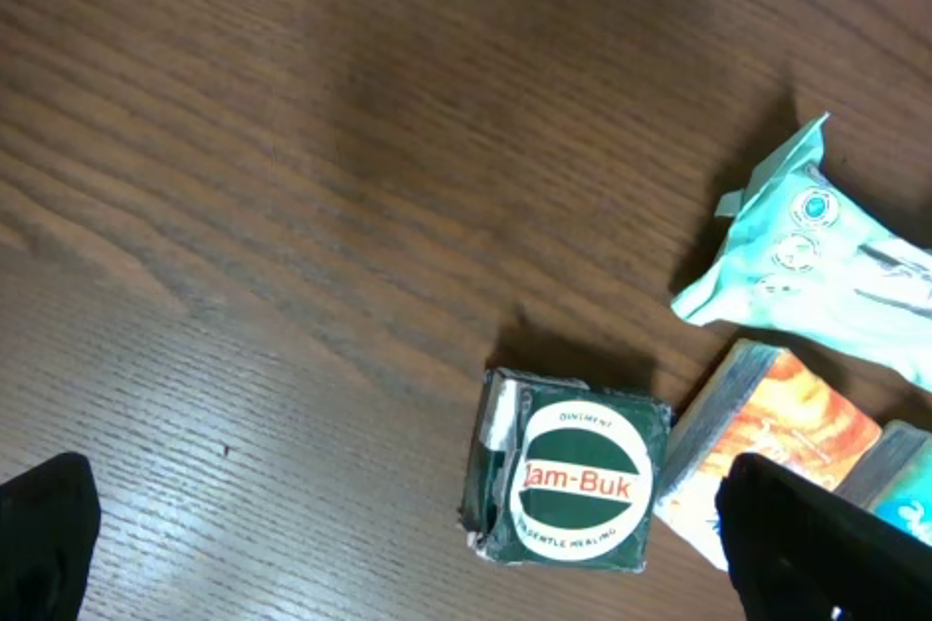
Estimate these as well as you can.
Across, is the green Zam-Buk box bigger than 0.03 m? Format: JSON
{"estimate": true}

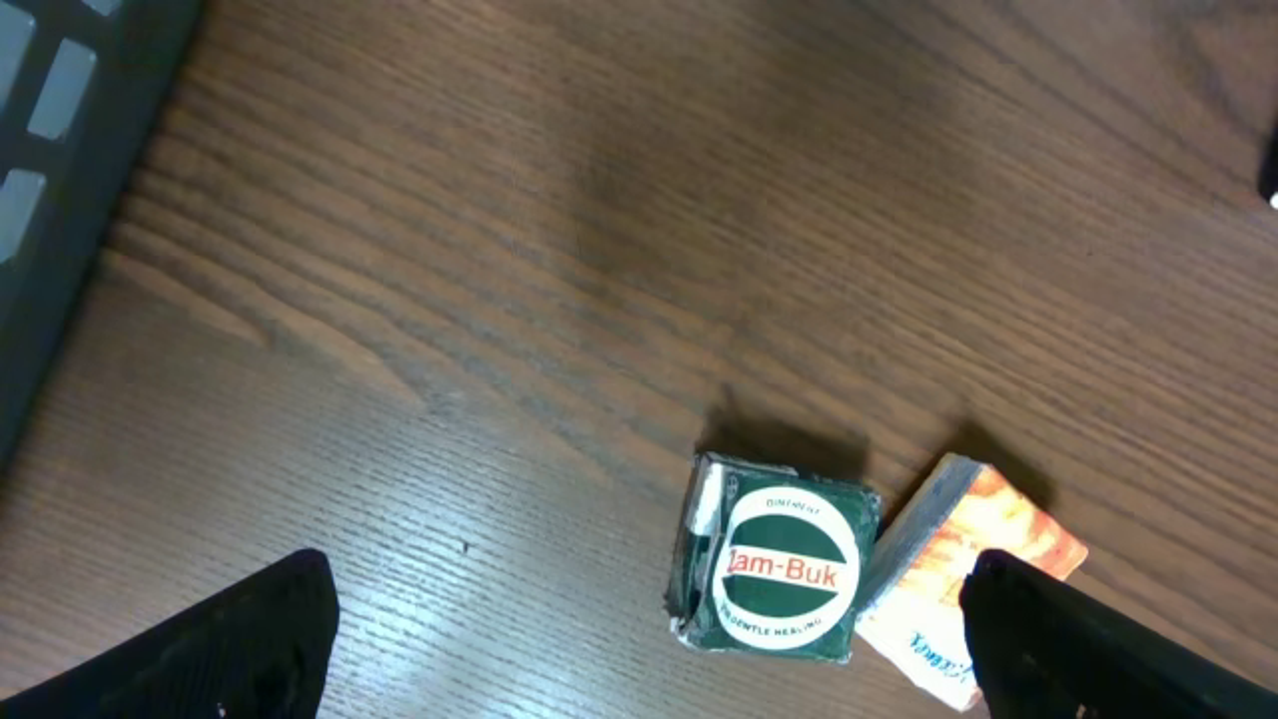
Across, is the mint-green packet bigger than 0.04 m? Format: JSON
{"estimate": true}

